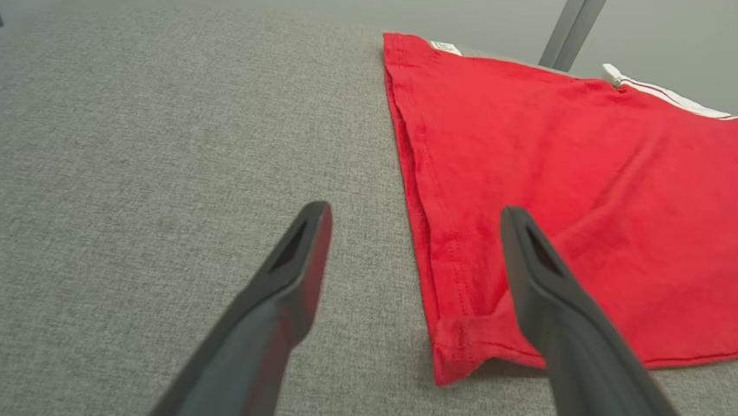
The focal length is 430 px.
Question: Which of these two is further from the camera: the spot at pixel x=462, y=96, the spot at pixel x=269, y=173? Use a full sentence.
Answer: Of the spot at pixel x=462, y=96 and the spot at pixel x=269, y=173, the one farther from the camera is the spot at pixel x=462, y=96.

Question: Say how much deeper the spot at pixel x=74, y=65 sits than the spot at pixel x=602, y=283. A rough figure will do. Use a full sentence.
Answer: Along the depth axis, the spot at pixel x=74, y=65 lies beyond the spot at pixel x=602, y=283 by 59 mm.

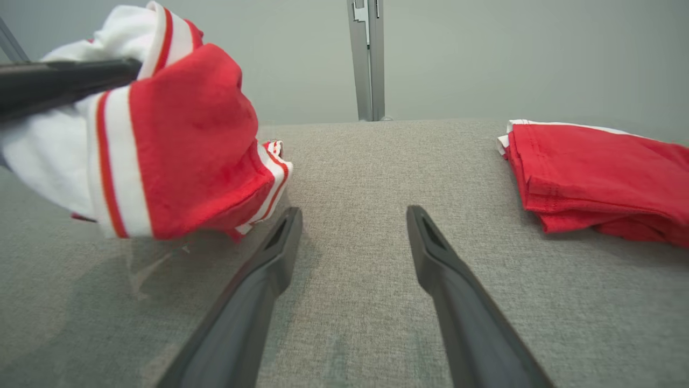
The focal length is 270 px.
Question: Which of these two is further from the camera: the spot at pixel x=478, y=337, the spot at pixel x=463, y=204? Use a full sentence.
Answer: Of the spot at pixel x=478, y=337 and the spot at pixel x=463, y=204, the one farther from the camera is the spot at pixel x=463, y=204.

Question: Say how much deeper the spot at pixel x=142, y=257 sits than the spot at pixel x=327, y=296. A rough figure will do. Use a full sentence.
Answer: Along the depth axis, the spot at pixel x=142, y=257 lies beyond the spot at pixel x=327, y=296 by 46 mm.

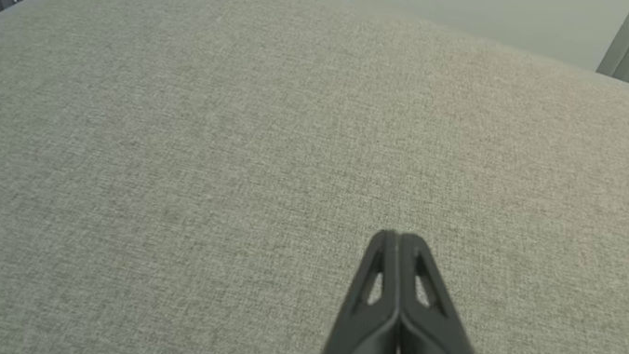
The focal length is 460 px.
Question: Which of these two is further from the camera: the spot at pixel x=123, y=325, the spot at pixel x=31, y=160? Use a full sentence.
Answer: Of the spot at pixel x=123, y=325 and the spot at pixel x=31, y=160, the one farther from the camera is the spot at pixel x=31, y=160.

